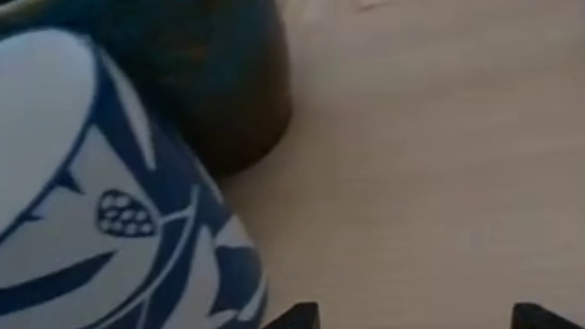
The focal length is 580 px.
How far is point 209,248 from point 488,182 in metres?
0.10

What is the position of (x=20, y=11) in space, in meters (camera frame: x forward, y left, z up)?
(0.179, 0.074, 0.042)

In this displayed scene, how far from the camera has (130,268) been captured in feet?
0.52

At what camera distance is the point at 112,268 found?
15.3 cm

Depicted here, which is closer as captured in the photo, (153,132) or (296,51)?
(153,132)

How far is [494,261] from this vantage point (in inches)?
7.48

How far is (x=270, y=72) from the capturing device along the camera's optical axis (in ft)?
0.79

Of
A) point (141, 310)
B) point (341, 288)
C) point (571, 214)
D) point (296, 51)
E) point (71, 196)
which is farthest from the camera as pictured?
point (296, 51)

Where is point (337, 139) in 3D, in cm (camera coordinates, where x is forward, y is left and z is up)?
(25.7, -2.0, 1.1)

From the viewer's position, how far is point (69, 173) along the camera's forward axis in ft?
0.46

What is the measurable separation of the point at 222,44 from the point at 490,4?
130 millimetres

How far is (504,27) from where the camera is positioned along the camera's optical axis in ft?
0.83

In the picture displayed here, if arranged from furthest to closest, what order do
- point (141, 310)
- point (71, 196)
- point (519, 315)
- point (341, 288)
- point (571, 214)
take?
point (341, 288) → point (571, 214) → point (141, 310) → point (71, 196) → point (519, 315)

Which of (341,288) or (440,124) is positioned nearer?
(341,288)

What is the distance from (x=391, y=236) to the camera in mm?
215

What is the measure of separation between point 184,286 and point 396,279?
75mm

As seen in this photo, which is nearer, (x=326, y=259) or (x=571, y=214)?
(x=571, y=214)

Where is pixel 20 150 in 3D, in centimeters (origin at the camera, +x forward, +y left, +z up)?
(15.1, 6.5, 0.3)

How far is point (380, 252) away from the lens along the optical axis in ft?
0.70

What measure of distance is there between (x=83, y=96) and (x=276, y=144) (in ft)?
0.41

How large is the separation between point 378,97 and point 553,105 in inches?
3.00

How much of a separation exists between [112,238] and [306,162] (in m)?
0.12

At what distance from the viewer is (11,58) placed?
17.8cm
